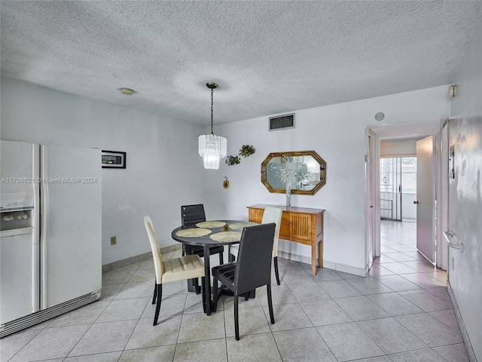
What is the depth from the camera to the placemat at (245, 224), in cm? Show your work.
Edge pixels: (230, 228), (256, 222)
Real size across the view ~ 34.5 cm
Apparent size = sqrt((256 - 230)**2 + (228 - 222)**2) = 27 px
Focal length ~ 240 px
Distance = focal length * real size / apparent size = 240 * 34.5 / 27 = 306.7 cm
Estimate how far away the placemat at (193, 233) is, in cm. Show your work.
Edge pixels: (175, 233), (211, 232)
Real size across the view ~ 39.8 cm
Apparent size = sqrt((211 - 175)**2 + (233 - 232)**2) = 36 px
Distance = focal length * real size / apparent size = 240 * 39.8 / 36 = 265.3 cm
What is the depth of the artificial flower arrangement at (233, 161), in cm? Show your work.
Edge pixels: (225, 160), (240, 160)
Real size across the view ~ 29.8 cm
Apparent size = 240 - 225 = 15 px
Distance = focal length * real size / apparent size = 240 * 29.8 / 15 = 476.8 cm
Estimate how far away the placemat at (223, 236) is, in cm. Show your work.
Edge pixels: (209, 237), (241, 234)
Real size across the view ~ 33.8 cm
Apparent size = sqrt((241 - 209)**2 + (237 - 234)**2) = 32 px
Distance = focal length * real size / apparent size = 240 * 33.8 / 32 = 253.5 cm
